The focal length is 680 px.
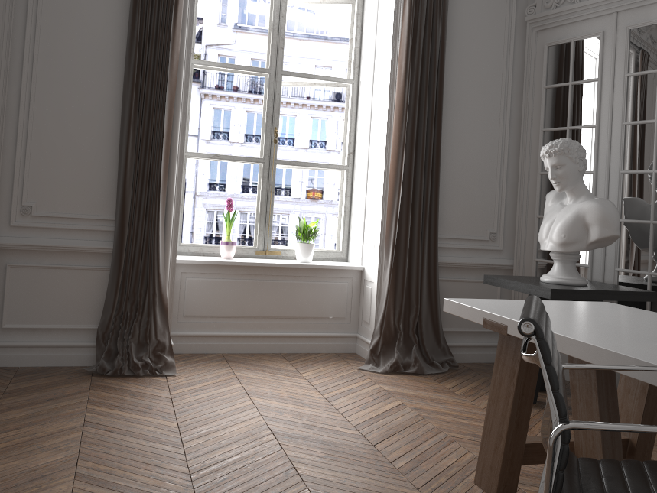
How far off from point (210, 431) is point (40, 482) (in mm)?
875

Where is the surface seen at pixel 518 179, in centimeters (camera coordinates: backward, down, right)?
(-529, -53, 151)

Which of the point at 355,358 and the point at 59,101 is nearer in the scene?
the point at 59,101

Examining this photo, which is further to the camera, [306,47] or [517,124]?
[306,47]

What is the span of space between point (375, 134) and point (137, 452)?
3.06m

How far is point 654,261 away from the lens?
14.3 feet

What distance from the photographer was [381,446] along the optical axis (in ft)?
10.9

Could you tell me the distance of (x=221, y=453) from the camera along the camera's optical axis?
3.11 metres

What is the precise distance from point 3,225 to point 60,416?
1485 millimetres

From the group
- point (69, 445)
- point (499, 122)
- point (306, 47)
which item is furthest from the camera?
point (306, 47)

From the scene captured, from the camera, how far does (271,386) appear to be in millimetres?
4298

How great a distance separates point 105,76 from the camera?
444cm

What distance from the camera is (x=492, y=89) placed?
17.3 feet

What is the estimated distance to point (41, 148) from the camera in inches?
172

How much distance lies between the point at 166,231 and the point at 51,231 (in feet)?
2.36

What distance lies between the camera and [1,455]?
9.65 feet

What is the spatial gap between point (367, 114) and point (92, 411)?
3064mm

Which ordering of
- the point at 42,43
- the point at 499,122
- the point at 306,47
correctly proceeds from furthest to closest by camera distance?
the point at 306,47, the point at 499,122, the point at 42,43

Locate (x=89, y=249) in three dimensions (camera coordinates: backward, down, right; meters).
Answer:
(-4.46, 0.02, -1.56)

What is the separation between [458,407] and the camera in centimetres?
407

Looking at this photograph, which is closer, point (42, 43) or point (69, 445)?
point (69, 445)

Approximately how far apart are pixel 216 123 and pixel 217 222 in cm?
120

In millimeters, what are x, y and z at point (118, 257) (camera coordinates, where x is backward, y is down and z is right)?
(-4433, 66, -1358)
